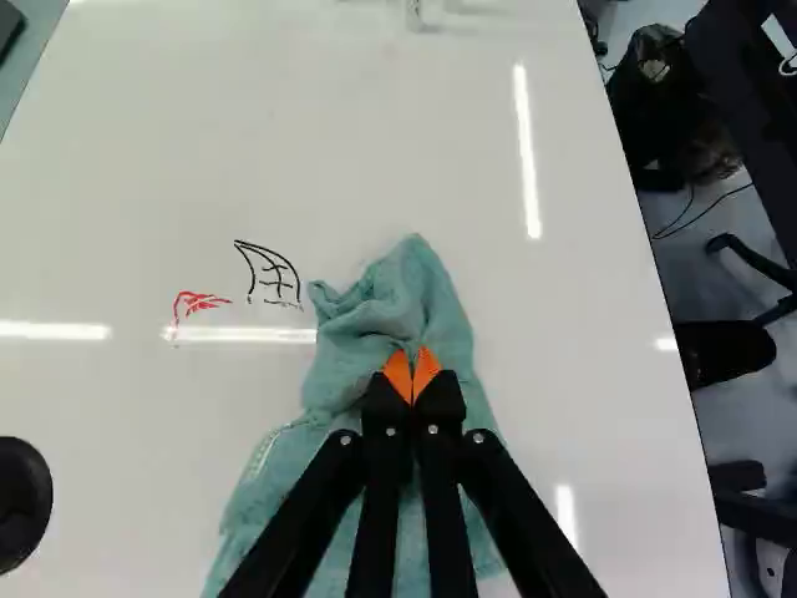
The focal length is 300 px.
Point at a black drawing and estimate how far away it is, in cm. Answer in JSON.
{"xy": [272, 275], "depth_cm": 23.6}
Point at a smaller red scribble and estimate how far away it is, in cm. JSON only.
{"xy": [197, 303], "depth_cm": 22.8}
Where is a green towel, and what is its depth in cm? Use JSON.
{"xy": [264, 501], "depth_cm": 18.9}
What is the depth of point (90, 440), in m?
0.199
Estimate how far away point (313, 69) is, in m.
0.296
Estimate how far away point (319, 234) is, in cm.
24.8
